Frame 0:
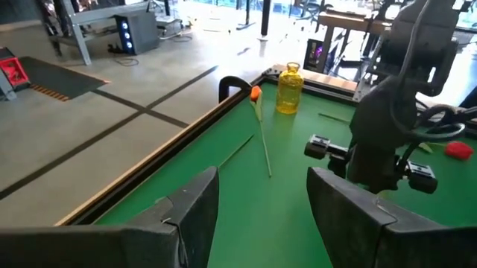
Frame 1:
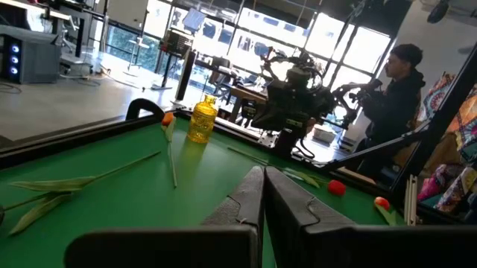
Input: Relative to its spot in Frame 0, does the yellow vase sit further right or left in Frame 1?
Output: left
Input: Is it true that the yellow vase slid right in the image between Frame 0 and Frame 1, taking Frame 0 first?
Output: no
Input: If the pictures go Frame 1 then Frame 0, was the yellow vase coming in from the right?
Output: no
